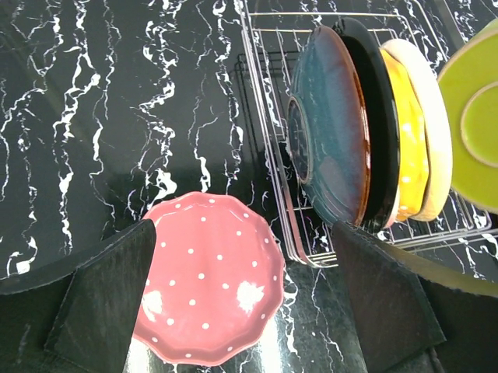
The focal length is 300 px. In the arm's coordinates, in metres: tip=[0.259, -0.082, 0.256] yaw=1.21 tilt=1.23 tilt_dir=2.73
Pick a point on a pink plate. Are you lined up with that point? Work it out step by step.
Pink plate: pixel (213, 291)
Going straight down, the gripper lands at: (217, 273)
Error right in the image ≈ -0.004 m
Error up in the image ≈ -0.022 m
Image right, in the arm's axes = (cos(yaw), sin(yaw)) = (cos(1.21), sin(1.21)) = (0.353, 0.936)
Image up, in the arm's axes = (-sin(yaw), cos(yaw)) = (-0.936, 0.353)
Move = error right × image right + error up × image up = -0.004 × (0.353, 0.936) + (-0.022) × (-0.936, 0.353) = (0.019, -0.012) m
Goal = tip + move = (0.259, -0.082) + (0.019, -0.012) = (0.278, -0.094) m
Length of the move = √(0.019² + (-0.012)²) = 0.022 m
Lined up (within 0.02 m)? 0.022 ≥ 0.02, so no
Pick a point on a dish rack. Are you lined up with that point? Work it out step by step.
Dish rack: pixel (272, 47)
Going straight down, the gripper lands at: (217, 273)
Error right in the image ≈ 0.074 m
Error up in the image ≈ 0.373 m
Image right, in the arm's axes = (cos(yaw), sin(yaw)) = (cos(1.21), sin(1.21)) = (0.353, 0.936)
Image up, in the arm's axes = (-sin(yaw), cos(yaw)) = (-0.936, 0.353)
Move = error right × image right + error up × image up = 0.074 × (0.353, 0.936) + 0.373 × (-0.936, 0.353) = (-0.323, 0.201) m
Goal = tip + move = (0.259, -0.082) + (-0.323, 0.201) = (-0.064, 0.119) m
Length of the move = √((-0.323)² + 0.201²) = 0.380 m
Lined up (within 0.02 m)? 0.380 ≥ 0.02, so no
